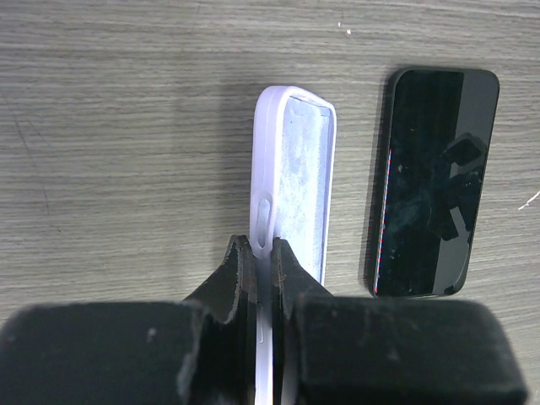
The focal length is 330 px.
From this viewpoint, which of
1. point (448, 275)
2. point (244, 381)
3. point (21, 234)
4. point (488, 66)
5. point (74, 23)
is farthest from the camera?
point (448, 275)

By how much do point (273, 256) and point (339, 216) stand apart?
0.319ft

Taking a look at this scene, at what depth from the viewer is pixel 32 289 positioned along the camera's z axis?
0.182 metres

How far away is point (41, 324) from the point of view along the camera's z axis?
0.032 metres

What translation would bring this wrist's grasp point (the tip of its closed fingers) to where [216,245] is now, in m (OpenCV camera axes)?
(-0.029, 0.006, 0.046)

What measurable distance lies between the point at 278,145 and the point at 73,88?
11.1 cm

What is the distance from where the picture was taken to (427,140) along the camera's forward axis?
195mm

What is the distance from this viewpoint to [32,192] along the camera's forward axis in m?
0.169

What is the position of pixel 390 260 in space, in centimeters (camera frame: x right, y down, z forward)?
(7.7, 3.6, 21.3)

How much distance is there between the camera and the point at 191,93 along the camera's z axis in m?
0.170

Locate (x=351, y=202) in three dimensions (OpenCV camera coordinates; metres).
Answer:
(0.050, -0.001, 0.204)

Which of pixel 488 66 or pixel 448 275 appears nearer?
pixel 488 66

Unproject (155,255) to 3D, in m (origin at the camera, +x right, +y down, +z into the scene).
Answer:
(-0.066, 0.029, 0.190)

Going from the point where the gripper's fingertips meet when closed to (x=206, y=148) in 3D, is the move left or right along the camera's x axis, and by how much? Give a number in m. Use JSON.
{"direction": "left", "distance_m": 0.031}

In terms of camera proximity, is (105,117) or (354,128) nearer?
(105,117)

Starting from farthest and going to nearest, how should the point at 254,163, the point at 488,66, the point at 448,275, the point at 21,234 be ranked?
the point at 448,275, the point at 488,66, the point at 21,234, the point at 254,163

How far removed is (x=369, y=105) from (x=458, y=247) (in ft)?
0.373

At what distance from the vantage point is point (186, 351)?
3.2 centimetres

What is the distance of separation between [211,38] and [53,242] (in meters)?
0.136

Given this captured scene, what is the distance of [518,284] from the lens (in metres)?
0.250

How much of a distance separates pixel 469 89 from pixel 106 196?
21.4 cm

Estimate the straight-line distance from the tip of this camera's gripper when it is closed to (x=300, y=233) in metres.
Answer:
0.035

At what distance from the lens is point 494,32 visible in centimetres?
19.1

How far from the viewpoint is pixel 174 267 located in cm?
19.4

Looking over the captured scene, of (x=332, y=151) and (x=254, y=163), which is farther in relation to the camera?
(x=332, y=151)

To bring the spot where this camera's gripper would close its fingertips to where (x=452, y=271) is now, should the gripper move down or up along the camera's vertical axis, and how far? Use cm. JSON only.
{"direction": "down", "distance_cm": 2.7}

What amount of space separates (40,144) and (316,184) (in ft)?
0.468
